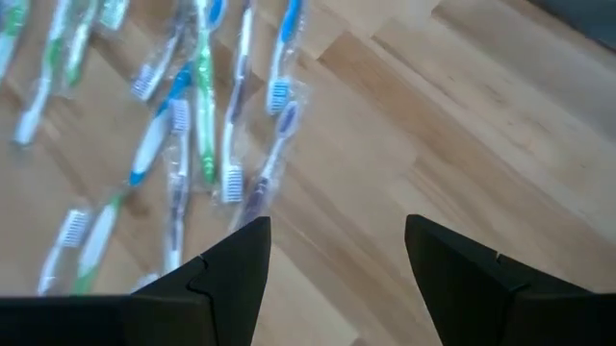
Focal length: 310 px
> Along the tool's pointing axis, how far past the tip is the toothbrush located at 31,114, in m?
~0.197m
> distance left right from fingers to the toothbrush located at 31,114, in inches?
11.0in to the left
